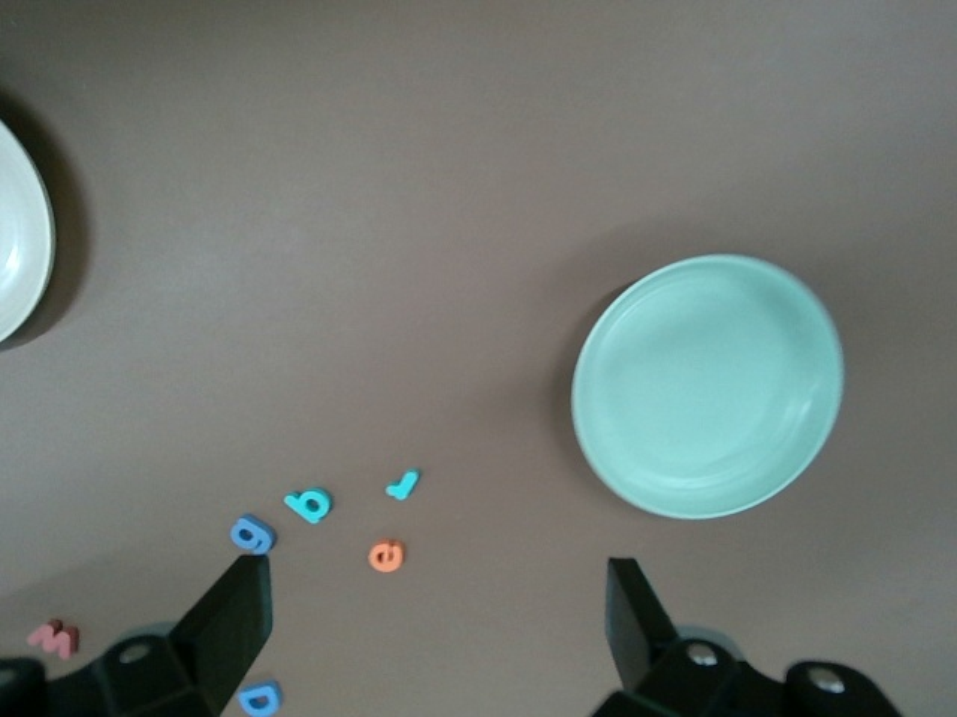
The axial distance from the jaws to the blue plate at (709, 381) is two hundred seventy-nine millimetres.
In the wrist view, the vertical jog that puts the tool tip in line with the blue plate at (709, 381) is twelve millimetres up.
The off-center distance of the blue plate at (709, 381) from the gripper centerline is one hundred eighty-seven millimetres to the right.
